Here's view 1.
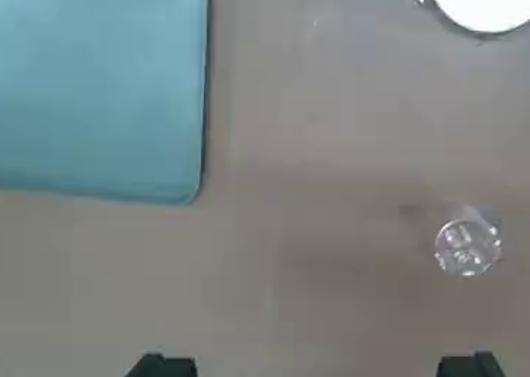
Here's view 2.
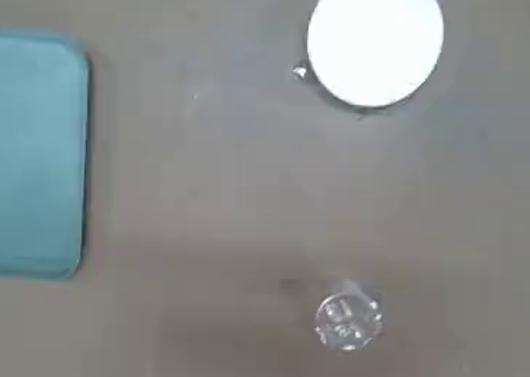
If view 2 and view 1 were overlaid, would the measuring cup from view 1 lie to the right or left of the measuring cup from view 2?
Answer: right
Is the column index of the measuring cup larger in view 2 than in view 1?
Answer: no
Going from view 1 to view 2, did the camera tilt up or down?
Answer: up
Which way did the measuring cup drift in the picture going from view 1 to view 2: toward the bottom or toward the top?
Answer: toward the bottom
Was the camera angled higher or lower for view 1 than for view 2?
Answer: lower
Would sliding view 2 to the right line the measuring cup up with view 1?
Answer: yes
